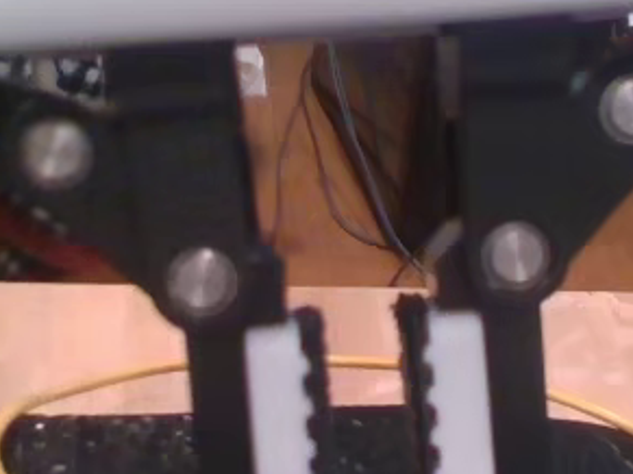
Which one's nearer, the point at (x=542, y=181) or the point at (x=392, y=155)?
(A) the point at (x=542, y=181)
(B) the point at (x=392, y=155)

(A)

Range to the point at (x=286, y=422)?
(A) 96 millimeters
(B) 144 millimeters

(B)

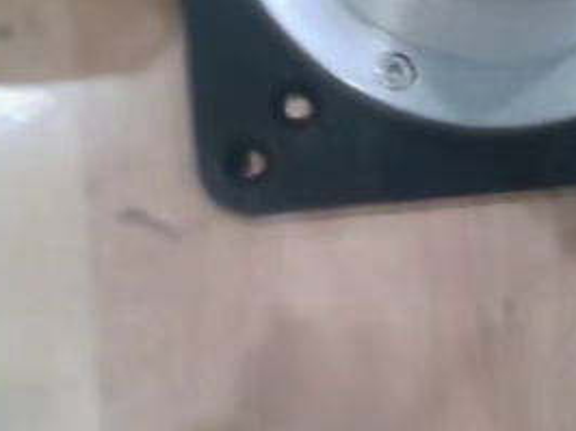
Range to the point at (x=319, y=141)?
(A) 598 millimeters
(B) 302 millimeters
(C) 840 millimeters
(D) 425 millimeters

(B)

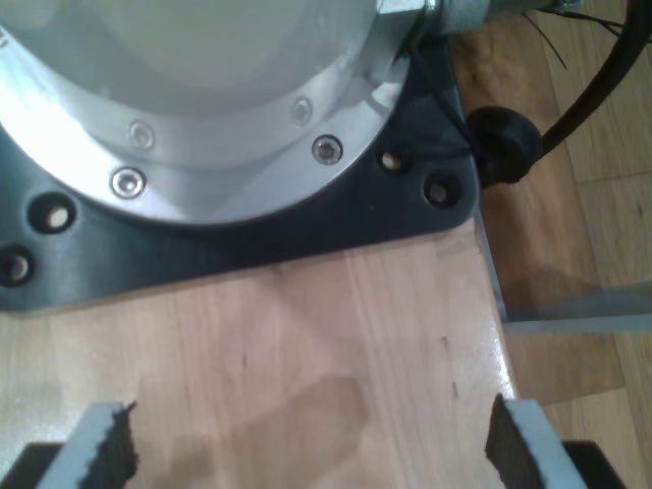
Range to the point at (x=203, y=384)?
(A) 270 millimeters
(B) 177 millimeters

(B)

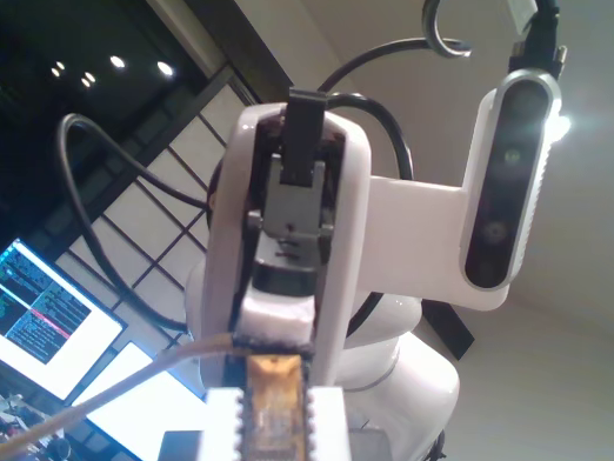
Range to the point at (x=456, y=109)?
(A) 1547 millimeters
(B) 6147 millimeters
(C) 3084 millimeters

(C)

